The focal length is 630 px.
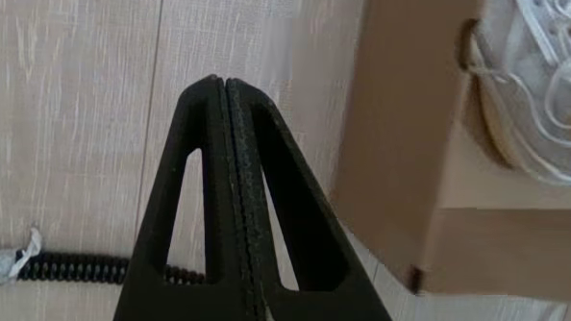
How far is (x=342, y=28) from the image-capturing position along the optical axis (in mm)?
457

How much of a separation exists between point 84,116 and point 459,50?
0.24 meters

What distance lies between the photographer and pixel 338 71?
469 millimetres

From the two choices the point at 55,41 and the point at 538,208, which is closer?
the point at 55,41

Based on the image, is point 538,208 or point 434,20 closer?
point 434,20

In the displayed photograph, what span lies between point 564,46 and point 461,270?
0.501 ft

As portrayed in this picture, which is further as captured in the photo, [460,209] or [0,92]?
[460,209]

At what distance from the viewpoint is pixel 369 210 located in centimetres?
44.4

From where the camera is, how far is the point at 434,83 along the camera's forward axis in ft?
1.24

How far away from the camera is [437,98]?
1.225ft

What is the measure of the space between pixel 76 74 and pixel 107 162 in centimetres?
6.8

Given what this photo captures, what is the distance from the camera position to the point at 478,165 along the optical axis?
523mm

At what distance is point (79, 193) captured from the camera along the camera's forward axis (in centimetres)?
43.4

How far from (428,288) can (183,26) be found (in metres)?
0.23

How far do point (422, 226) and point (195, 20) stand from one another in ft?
0.64

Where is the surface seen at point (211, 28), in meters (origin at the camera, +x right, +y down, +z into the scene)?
(-0.051, -0.091, 0.424)

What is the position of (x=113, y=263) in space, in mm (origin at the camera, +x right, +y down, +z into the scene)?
(-126, 76, 448)

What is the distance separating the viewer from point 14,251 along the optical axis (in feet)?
1.38

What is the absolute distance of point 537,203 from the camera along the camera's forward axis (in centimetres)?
55.7

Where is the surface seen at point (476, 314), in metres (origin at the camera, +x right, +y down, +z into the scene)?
(0.164, 0.135, 0.598)

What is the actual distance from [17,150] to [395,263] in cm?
26.0
